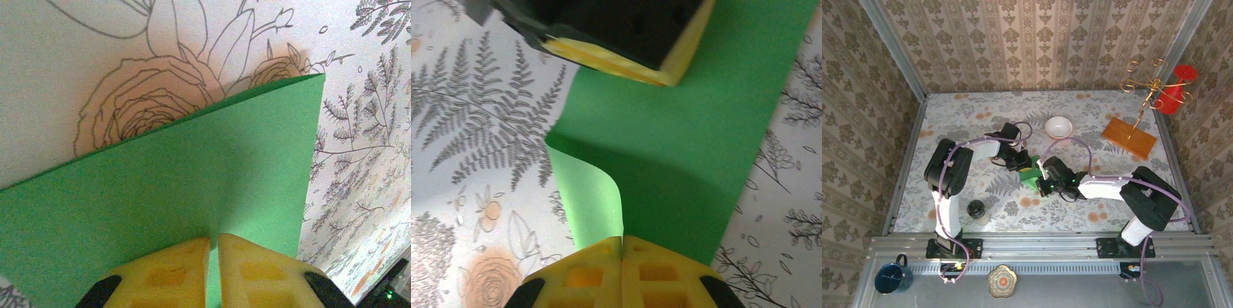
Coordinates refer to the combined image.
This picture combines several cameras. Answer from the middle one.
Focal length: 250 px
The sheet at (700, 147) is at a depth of 115 millimeters.
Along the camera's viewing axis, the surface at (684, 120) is 120 millimeters out.
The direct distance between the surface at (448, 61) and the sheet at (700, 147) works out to 184 millimeters.
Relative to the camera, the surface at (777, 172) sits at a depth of 105 millimeters.
